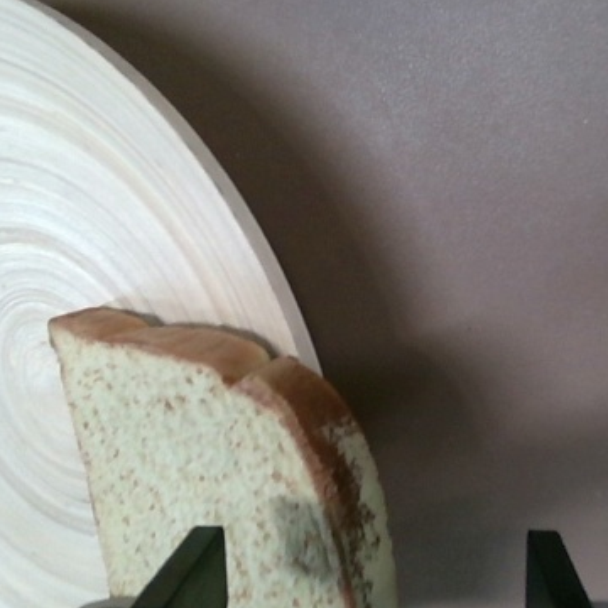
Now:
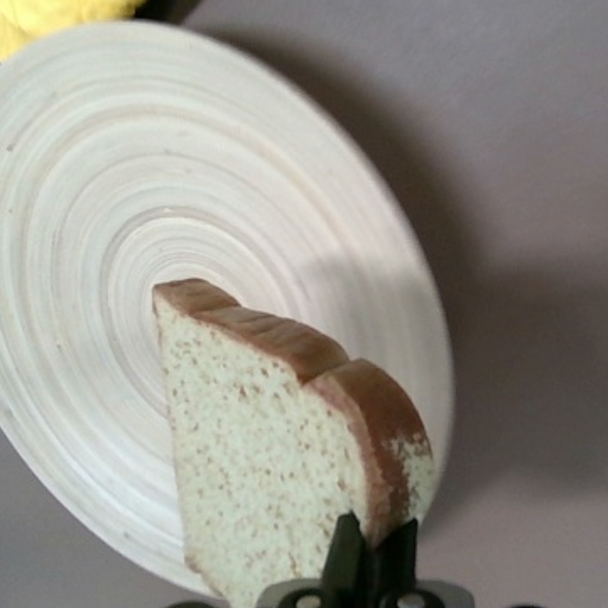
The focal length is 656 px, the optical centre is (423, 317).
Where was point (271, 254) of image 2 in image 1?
[123, 286]
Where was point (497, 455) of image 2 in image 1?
[435, 561]
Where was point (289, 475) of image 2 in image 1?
moved
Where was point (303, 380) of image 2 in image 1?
moved
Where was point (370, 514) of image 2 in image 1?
moved
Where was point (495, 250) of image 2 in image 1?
[412, 272]
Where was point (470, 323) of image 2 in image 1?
[386, 376]
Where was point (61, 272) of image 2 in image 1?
out of view
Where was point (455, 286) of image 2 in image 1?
[363, 324]
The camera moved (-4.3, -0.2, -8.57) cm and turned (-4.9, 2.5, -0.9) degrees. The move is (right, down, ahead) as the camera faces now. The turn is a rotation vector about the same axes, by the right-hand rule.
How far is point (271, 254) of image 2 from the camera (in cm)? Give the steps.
Same point in image 1: (123, 286)
Lens distortion: small
Without the rotation = (123, 286) rotated by (4.9, -2.5, 0.9) degrees = (86, 223)
Shift in x = 86 - 271 = -185 px
Pixels from centre = 86 - 423 = -337 px
Depth = (focal length * move right - pixels from centre * move ahead) / shift = (656 * (-4.3) - (-337) * (-8.57)) / (-185) = (-2820.8 - 2888.09) / (-185) = -5708.89 / (-185) = 30.9 cm
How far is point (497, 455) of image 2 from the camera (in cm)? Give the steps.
Same point in image 1: (435, 561)
Lens distortion: small
Without the rotation = (435, 561) rotated by (4.9, -2.5, 0.9) degrees = (403, 499)
Shift in x = 403 - 497 = -94 px
Pixels from centre = 403 - 423 = -20 px
Depth = (focal length * move right - pixels from centre * move ahead) / shift = (656 * (-4.3) - (-20) * (-8.57)) / (-94) = (-2820.8 - 171.4) / (-94) = -2992.2 / (-94) = 31.8 cm
